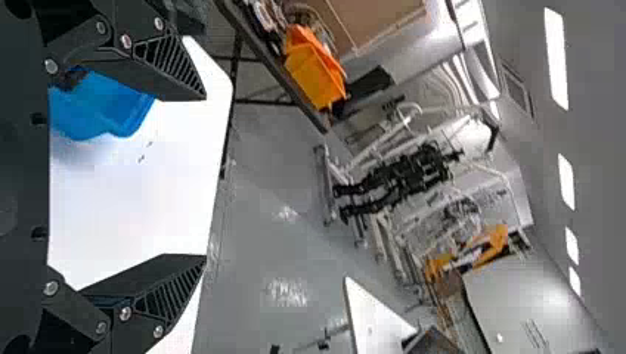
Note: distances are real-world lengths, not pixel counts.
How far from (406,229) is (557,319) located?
560.4 cm

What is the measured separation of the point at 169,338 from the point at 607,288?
7.581 m

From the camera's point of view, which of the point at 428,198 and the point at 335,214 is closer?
the point at 335,214

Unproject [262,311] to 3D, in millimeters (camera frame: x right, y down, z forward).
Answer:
(-308, 753, 1761)

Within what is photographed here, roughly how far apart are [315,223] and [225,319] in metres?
1.429

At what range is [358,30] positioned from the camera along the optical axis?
335.0cm

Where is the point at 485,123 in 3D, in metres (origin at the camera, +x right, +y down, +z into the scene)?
(1.471, -0.462, 2.812)

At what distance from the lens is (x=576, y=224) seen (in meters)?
5.295

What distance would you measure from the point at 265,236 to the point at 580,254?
655.9 cm

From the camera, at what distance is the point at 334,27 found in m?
3.314

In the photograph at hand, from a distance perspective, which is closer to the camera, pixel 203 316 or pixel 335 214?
pixel 203 316

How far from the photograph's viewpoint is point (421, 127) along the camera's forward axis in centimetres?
489.6

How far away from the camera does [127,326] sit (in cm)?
11.3

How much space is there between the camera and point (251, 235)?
2.001 meters

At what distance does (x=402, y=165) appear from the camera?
3025 mm

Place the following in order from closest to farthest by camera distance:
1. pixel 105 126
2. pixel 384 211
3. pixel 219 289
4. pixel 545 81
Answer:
pixel 105 126
pixel 219 289
pixel 545 81
pixel 384 211

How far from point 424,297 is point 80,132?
201.37 inches

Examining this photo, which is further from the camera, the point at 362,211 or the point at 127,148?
the point at 362,211

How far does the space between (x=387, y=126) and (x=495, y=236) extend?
3345 millimetres

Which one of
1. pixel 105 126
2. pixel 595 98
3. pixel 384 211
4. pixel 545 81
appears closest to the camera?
pixel 105 126

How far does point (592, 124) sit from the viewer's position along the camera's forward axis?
11.007 feet

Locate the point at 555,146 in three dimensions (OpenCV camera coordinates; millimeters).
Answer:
(3338, -404, 4461)

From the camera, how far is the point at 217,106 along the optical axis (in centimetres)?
71.5
